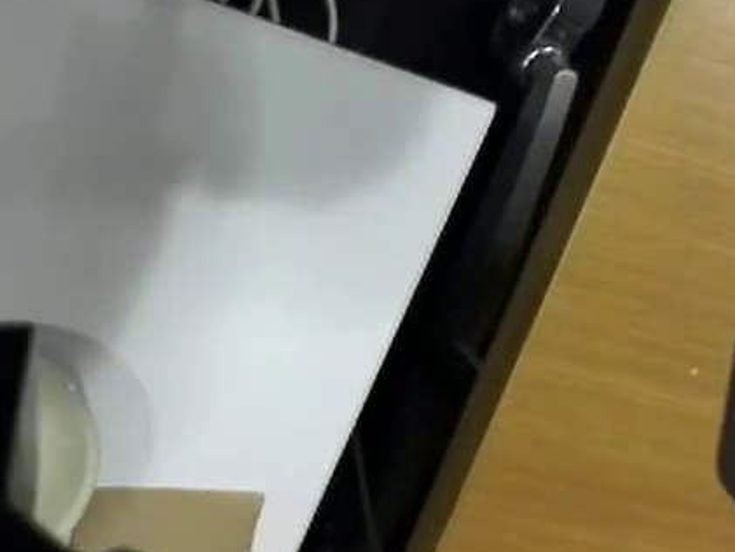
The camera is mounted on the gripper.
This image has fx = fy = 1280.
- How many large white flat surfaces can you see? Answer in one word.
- One
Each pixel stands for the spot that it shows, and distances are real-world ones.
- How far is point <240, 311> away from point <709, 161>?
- 26.8 cm
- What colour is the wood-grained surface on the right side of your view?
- It is a yellowish light brown.
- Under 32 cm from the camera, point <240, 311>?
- nope
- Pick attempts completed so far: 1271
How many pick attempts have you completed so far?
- 1271 pick attempts
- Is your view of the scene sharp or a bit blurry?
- The image is somewhat soft and blurry.
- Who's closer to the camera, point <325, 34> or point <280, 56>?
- point <280, 56>
